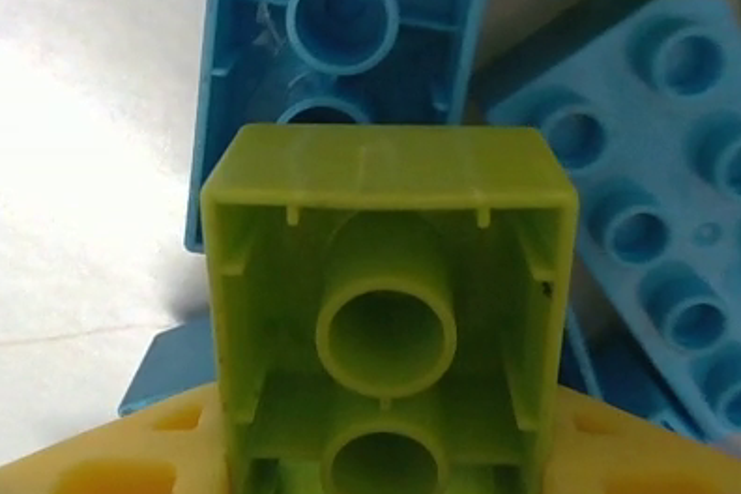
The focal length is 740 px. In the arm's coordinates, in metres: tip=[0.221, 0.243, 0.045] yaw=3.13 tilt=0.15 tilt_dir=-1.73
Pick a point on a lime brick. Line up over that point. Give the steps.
Lime brick: at (388, 277)
Going straight down, the gripper lands at: (385, 425)
Gap right in the image ≈ 0.000 m
Gap up in the image ≈ 0.032 m
Image right, in the arm's axes = (cos(yaw), sin(yaw)) = (cos(3.13), sin(3.13)) = (-1.000, 0.012)
Image up, in the arm's axes = (-sin(yaw), cos(yaw)) = (-0.012, -1.000)
Move = gap right × image right + gap up × image up = 0.000 × (-1.000, 0.012) + 0.032 × (-0.012, -1.000) = (0.000, -0.032) m
New position = tip + move = (0.221, 0.243) + (0.000, -0.032) = (0.221, 0.211) m
Length of the move = √(0.000² + (-0.032)²) = 0.032 m
Lined up already (within 0.02 m)? 0.032 ≥ 0.02, so no
